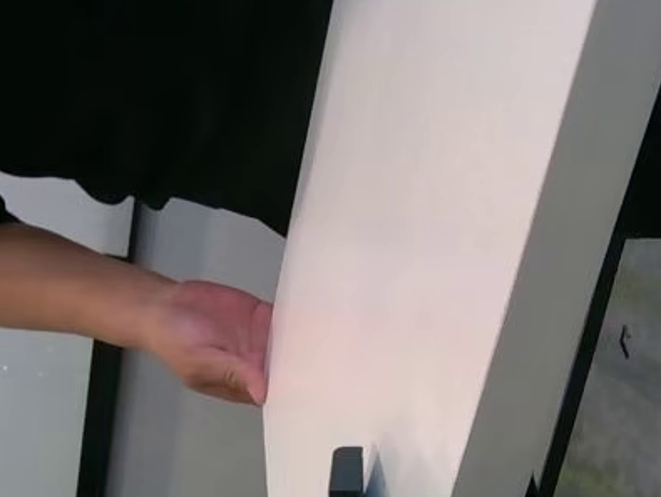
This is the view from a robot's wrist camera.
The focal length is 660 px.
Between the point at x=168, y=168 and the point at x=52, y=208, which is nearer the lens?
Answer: The point at x=168, y=168.
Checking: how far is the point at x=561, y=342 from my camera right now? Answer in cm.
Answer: 11.3 cm.
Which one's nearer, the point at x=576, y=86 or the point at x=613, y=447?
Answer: The point at x=576, y=86.
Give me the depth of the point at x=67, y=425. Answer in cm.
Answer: 140.7 cm.
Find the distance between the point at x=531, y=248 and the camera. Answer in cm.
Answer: 10.9 cm.
